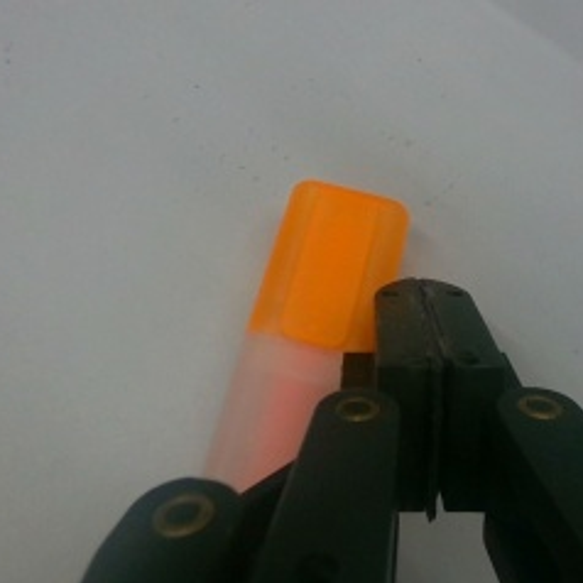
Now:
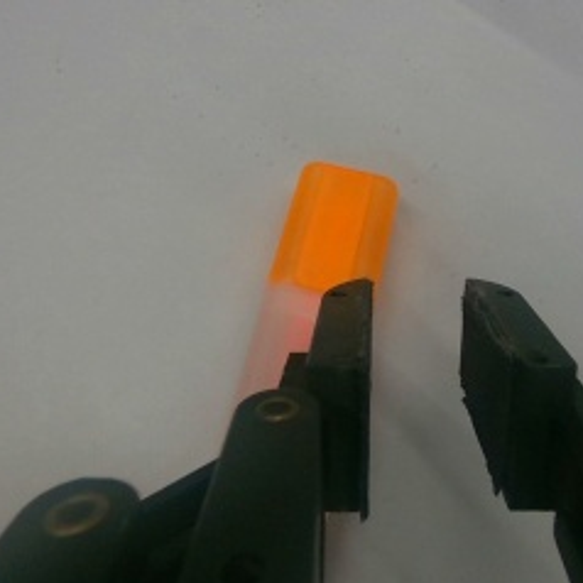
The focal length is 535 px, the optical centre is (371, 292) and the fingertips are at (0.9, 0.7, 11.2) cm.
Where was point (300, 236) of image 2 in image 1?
[287, 272]
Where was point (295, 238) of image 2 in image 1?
[281, 275]
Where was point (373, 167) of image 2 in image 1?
[379, 188]
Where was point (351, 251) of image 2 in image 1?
[352, 292]
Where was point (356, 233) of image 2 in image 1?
[358, 270]
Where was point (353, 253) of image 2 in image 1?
[355, 295]
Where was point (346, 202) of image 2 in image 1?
[346, 230]
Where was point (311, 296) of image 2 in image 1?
[300, 349]
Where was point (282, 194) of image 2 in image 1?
[270, 218]
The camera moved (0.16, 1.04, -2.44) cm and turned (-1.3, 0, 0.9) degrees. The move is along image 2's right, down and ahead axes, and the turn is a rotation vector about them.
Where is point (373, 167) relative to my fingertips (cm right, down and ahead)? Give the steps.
In image 1: (379, 188)
Lens distortion: small
Corrected for the turn = (379, 188) rotated by (1.3, 0, -0.9) degrees = (377, 175)
Shift in y = 175 - 167 = 8 px, too small to triangulate
Depth: about 15.3 cm
Right of the camera = (x - centre x) * depth / focal length = (373 - 371) * 15.3 / 535 = 0.1 cm
Down from the camera = (y - centre y) * depth / focal length = (167 - 292) * 15.3 / 535 = -3.6 cm
Offset = (right, down, depth) - fingertips = (0.1, -3.6, 15.3) - (0.9, 0.7, 11.2) = (-0.8, -4.3, 4.1) cm
Is that point where the fingertips would close? no
